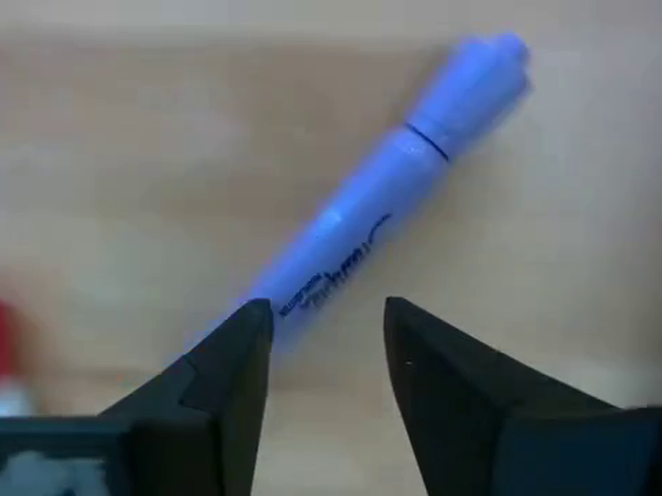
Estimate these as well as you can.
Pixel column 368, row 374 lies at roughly 13.7 cm from the camera.
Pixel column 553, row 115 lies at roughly 11.7 cm from the camera.
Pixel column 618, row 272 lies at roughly 13.4 cm from the camera.
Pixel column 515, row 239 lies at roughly 12.7 cm from the camera.
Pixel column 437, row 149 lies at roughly 10.1 cm from the camera.
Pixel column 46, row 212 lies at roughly 11.0 cm from the camera.
